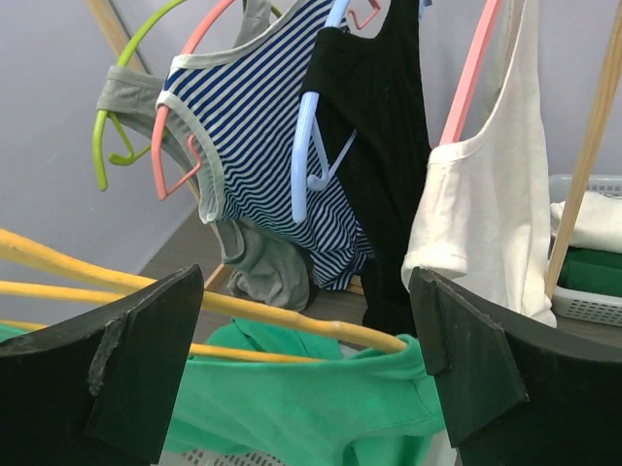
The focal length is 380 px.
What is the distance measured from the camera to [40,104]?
28.92 inches

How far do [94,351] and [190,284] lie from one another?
60 millimetres

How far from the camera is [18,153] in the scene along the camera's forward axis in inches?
28.16

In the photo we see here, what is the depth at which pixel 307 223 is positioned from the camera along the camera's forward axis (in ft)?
1.78

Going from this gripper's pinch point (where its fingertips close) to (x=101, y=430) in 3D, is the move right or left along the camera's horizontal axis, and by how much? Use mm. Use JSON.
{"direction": "left", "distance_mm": 44}

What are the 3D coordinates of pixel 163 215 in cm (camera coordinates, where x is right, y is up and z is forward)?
(-40.5, 4.8, 103.5)

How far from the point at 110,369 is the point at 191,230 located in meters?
0.93

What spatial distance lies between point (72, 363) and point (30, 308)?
0.87 metres

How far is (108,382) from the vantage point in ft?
0.28

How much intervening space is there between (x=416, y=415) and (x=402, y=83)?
337mm

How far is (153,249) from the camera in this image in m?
1.01

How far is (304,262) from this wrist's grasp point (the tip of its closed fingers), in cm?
51.0

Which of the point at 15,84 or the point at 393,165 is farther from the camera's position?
the point at 15,84

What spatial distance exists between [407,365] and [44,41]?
2.946ft

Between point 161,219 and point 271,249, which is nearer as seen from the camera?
point 271,249

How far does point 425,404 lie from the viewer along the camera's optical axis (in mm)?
178

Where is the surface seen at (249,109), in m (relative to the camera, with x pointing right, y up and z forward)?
(-0.069, 0.135, 0.414)

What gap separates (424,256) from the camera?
8.49 inches

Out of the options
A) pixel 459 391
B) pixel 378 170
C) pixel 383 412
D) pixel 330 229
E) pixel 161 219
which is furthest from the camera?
pixel 161 219

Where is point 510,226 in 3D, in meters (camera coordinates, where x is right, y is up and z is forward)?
(0.240, 0.007, 0.458)

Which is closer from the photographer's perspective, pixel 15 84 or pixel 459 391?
pixel 459 391

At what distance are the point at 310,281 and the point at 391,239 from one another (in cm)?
30.0

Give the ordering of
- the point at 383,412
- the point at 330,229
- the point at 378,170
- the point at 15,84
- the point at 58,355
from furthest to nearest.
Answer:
the point at 15,84
the point at 330,229
the point at 378,170
the point at 383,412
the point at 58,355

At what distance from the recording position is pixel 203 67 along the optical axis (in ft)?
1.19

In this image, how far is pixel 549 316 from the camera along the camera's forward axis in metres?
0.47

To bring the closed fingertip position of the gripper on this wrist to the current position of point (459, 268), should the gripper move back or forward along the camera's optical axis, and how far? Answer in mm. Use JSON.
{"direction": "forward", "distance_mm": 64}

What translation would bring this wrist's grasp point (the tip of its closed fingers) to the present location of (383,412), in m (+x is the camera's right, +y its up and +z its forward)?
(0.039, -0.075, 0.046)
